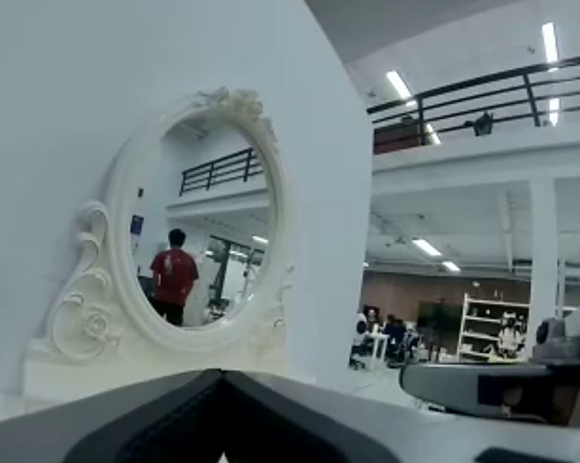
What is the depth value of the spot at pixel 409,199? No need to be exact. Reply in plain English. Looking through the camera, the spot at pixel 409,199 is about 3.96 meters away.
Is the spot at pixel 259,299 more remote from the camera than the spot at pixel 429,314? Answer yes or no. no
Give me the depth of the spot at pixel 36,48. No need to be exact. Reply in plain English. The distance between the lens and the spot at pixel 36,48 is 0.39 meters.
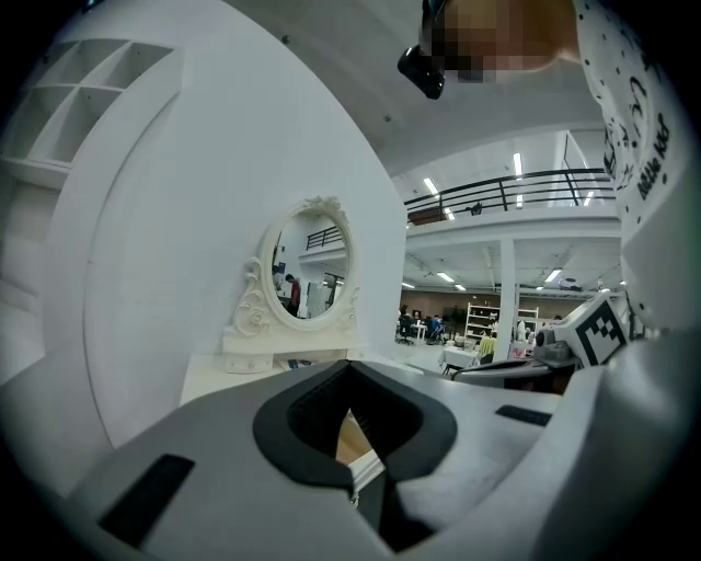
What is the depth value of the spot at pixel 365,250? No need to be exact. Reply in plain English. Looking through the camera, the spot at pixel 365,250 is about 1.09 meters away.
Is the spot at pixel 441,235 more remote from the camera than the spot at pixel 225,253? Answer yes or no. yes
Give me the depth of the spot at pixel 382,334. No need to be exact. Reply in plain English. The distance between the lens and the spot at pixel 382,334 is 1.24 meters.
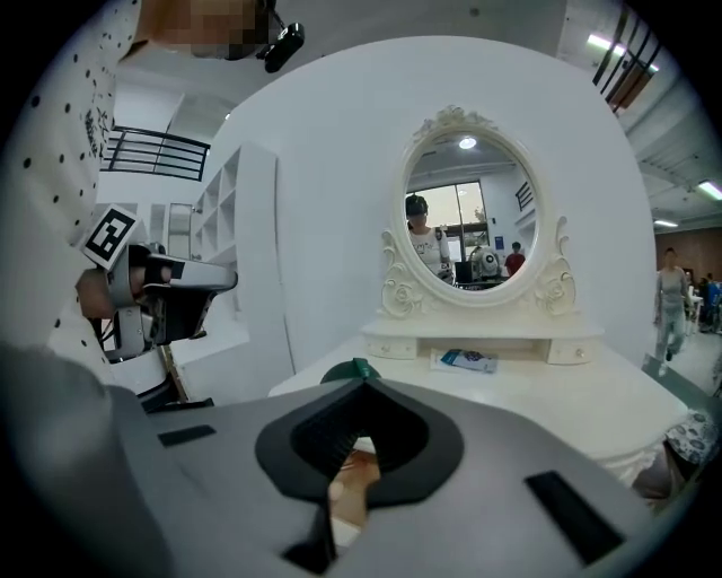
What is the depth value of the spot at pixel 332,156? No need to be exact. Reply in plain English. Looking through the camera, the spot at pixel 332,156 is about 0.69 meters away.
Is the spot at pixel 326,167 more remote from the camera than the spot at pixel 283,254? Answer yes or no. no
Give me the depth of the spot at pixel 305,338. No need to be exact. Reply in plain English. The distance between the lens and the spot at pixel 305,338 is 0.93 meters.
